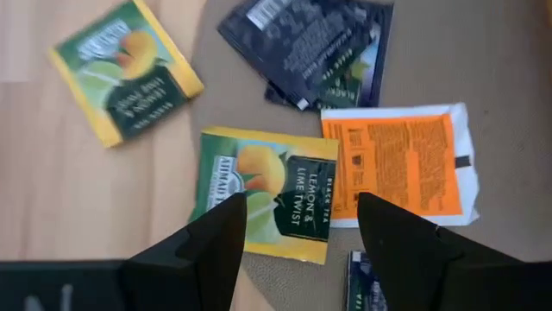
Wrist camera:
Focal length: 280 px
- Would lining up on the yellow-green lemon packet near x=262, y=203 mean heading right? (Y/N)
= N
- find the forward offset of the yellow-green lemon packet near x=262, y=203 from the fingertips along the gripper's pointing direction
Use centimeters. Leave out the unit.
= 3.5
